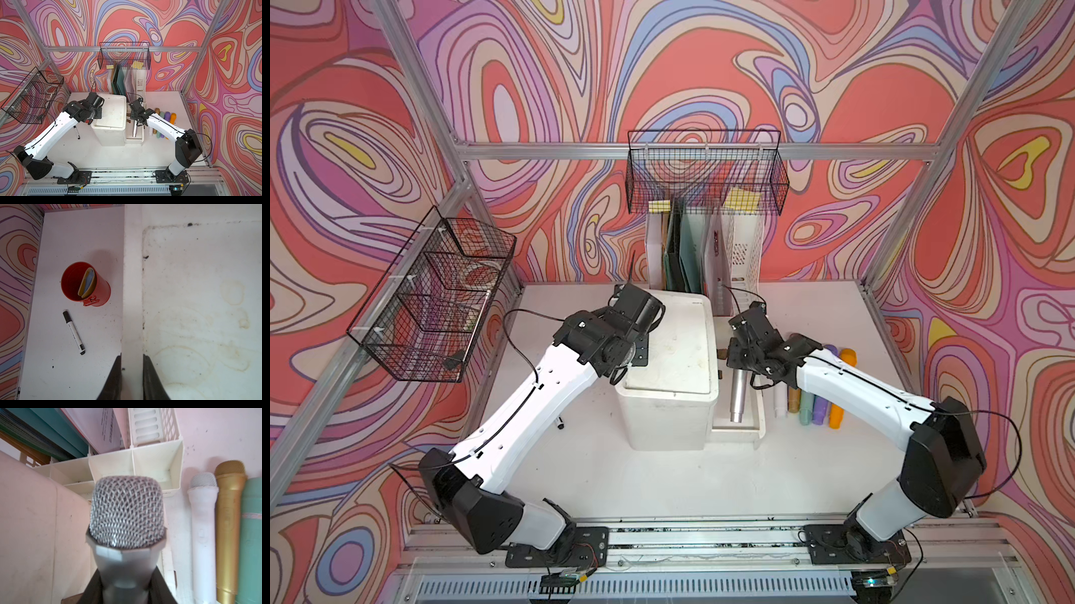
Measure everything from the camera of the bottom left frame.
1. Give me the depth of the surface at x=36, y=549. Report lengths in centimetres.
8.5 centimetres from the camera.
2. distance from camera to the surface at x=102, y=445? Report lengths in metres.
Roughly 0.212 metres.
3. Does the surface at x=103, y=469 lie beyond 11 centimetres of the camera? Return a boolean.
True
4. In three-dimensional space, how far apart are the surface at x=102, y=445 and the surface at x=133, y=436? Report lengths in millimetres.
Roughly 117 millimetres.
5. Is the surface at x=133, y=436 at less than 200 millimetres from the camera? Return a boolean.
False
